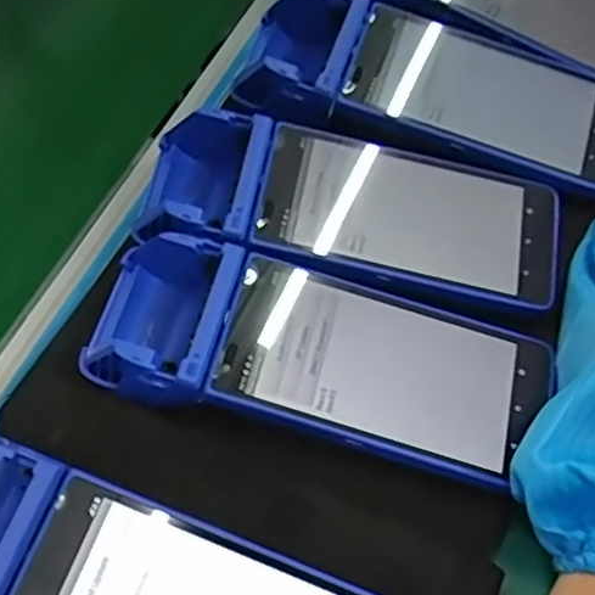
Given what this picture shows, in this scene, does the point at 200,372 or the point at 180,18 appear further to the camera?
the point at 180,18

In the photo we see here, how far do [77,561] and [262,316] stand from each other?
0.452ft

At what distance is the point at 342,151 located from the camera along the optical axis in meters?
0.407

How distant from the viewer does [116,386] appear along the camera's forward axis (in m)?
0.356

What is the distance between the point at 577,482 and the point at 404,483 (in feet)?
0.253

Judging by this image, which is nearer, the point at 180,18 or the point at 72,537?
the point at 72,537

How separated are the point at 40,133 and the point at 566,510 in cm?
69.0

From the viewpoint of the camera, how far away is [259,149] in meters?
0.401

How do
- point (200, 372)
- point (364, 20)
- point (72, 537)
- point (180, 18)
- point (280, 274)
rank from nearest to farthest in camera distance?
1. point (72, 537)
2. point (200, 372)
3. point (280, 274)
4. point (364, 20)
5. point (180, 18)

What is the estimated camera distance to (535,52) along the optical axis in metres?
0.450

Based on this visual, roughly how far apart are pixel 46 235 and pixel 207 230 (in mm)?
546

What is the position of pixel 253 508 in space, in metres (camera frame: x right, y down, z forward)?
(-0.021, 0.100, 0.347)

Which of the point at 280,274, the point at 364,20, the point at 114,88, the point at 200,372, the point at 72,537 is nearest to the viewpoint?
the point at 72,537

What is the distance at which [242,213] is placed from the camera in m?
0.376

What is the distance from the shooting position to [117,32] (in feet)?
2.355

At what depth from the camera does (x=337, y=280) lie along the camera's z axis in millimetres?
372

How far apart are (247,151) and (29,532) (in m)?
0.224

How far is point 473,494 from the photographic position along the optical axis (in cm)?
34.6

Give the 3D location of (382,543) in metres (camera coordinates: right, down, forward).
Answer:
(0.039, 0.112, 0.335)

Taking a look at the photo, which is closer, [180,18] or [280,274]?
[280,274]

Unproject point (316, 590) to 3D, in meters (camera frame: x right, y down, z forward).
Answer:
(0.008, 0.121, 0.303)

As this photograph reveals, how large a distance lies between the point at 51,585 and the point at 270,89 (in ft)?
0.941

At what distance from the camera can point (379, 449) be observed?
0.337 metres
